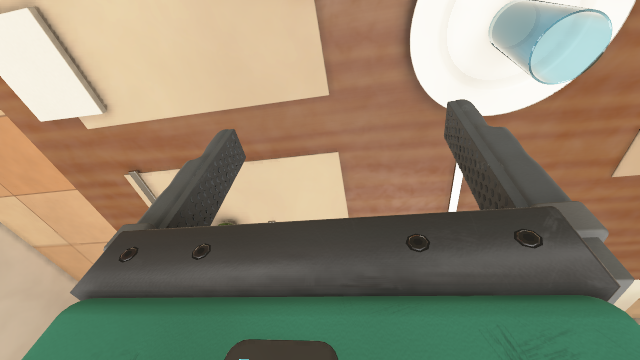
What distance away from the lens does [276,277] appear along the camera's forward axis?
0.058 metres

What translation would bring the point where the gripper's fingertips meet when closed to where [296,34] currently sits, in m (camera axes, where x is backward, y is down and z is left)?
(-0.244, -0.181, 0.042)

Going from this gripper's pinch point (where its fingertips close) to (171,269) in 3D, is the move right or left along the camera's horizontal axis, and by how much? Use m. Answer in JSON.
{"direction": "left", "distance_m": 0.043}

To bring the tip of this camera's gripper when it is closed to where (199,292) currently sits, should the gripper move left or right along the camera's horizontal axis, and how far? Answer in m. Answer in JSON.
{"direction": "left", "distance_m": 0.034}

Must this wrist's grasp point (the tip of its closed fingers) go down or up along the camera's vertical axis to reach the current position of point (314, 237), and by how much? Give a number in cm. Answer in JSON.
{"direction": "down", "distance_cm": 3.9}

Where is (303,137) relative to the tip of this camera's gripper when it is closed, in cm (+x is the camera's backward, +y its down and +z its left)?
(-35.6, -5.2, 3.9)

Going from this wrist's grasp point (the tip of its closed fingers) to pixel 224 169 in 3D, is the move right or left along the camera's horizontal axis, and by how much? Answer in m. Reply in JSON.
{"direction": "left", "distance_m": 0.056}

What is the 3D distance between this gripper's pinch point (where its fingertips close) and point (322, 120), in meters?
0.340

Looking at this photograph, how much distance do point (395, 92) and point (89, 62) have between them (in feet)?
1.598

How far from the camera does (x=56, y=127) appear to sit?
0.528 meters

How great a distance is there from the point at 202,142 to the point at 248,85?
6.20 inches

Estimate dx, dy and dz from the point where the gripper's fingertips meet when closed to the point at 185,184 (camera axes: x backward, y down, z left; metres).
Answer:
(0.034, 0.028, 0.065)

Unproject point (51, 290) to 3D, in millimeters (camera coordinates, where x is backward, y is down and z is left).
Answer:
(-2247, 893, 2170)

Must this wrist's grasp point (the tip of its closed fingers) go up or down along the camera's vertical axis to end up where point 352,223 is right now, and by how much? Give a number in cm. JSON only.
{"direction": "down", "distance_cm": 3.6}

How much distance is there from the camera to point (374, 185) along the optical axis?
567 millimetres

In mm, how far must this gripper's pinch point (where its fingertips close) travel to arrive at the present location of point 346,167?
395

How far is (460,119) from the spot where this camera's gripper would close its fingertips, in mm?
60

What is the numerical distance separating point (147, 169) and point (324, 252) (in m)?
0.634

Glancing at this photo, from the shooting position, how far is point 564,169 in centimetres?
51.2

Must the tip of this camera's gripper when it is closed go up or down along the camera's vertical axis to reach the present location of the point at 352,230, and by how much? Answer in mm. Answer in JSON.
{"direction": "down", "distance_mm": 37}
